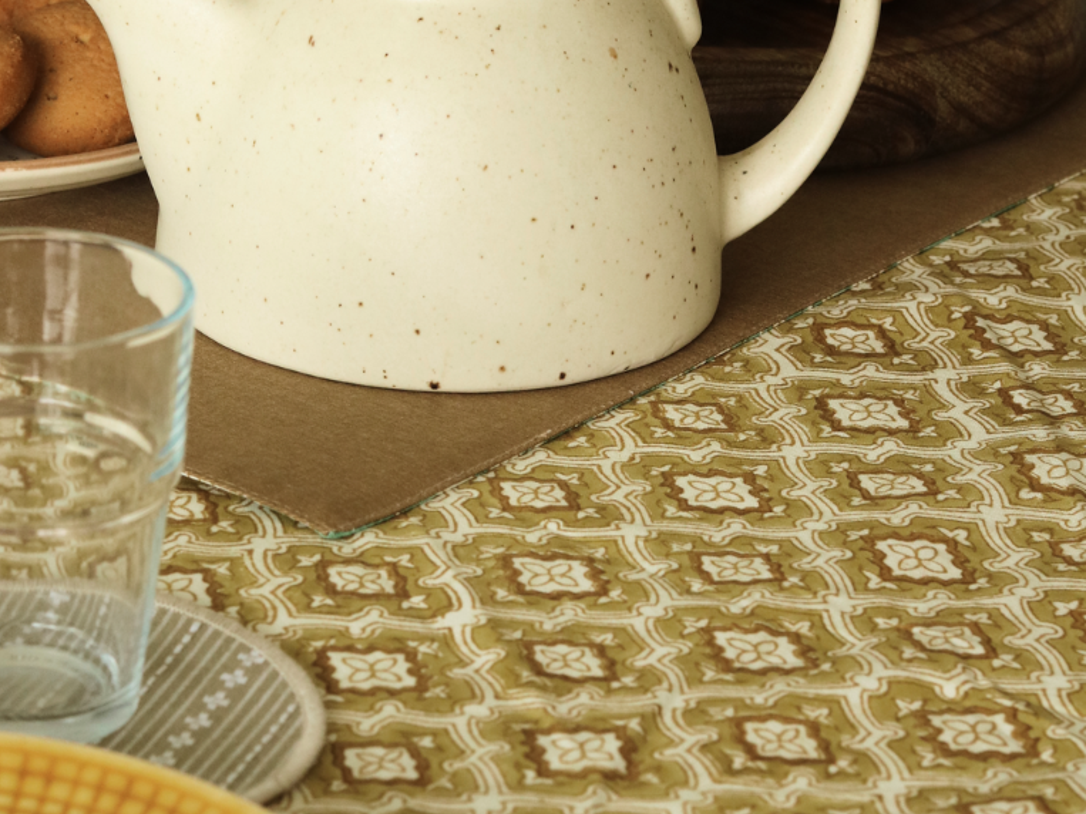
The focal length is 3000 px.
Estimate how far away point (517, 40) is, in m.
0.729
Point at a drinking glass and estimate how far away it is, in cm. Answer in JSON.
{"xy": [27, 467], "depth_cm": 60.7}
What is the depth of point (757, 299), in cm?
81.3
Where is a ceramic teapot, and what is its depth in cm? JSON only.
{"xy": [451, 110], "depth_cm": 72.7}
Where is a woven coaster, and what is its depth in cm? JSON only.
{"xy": [175, 717], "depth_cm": 62.6}
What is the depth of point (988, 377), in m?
0.784
